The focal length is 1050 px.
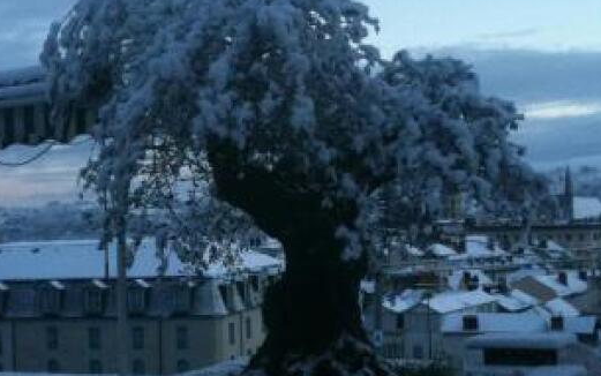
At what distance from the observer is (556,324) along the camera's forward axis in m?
33.1

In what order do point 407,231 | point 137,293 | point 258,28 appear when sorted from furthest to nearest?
point 137,293 > point 407,231 > point 258,28

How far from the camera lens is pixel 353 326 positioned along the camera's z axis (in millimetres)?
6187

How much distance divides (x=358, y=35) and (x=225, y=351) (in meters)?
21.6

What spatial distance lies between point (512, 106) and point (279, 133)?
1421mm

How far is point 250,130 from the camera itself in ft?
17.5

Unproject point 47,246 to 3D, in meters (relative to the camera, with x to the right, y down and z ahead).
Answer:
(-7.99, 1.84, 33.40)

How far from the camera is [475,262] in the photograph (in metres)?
54.1

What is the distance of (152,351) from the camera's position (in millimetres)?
26519

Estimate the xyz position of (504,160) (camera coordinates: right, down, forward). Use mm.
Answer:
(1111, -148, 5730)

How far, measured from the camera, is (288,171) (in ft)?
19.3

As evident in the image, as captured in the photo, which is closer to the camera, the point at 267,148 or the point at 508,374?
the point at 267,148

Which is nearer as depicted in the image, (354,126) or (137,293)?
(354,126)

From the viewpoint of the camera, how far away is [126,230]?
6.34m

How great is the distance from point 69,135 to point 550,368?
3.68 m

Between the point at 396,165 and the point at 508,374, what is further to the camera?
the point at 508,374

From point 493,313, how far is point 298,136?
34166 mm

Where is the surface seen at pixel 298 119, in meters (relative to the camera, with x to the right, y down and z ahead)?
(-0.01, -0.32, 4.99)

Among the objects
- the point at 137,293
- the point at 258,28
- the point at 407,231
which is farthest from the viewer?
the point at 137,293

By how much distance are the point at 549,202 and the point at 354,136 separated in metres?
1.24

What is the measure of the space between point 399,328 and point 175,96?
23.2 meters

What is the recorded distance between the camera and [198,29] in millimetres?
5277

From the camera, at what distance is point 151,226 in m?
6.71
